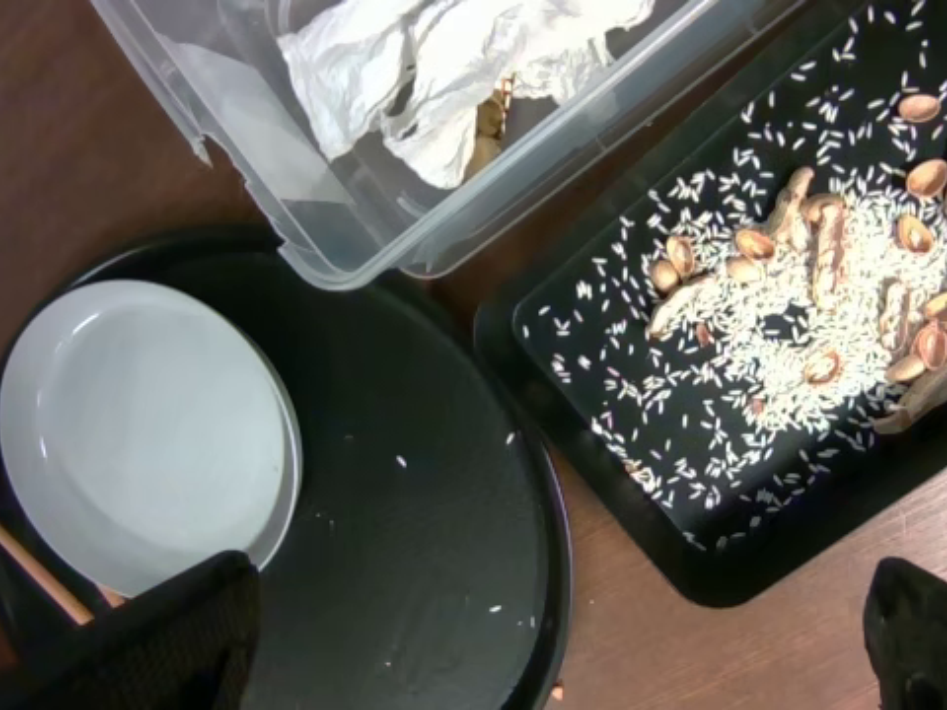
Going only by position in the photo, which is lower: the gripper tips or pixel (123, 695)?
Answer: pixel (123, 695)
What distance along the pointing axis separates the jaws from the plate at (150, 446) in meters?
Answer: 0.243 m
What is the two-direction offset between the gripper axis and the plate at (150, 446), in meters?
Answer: 0.241 m to the left, 0.133 m down
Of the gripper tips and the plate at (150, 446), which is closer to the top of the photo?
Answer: the plate at (150, 446)
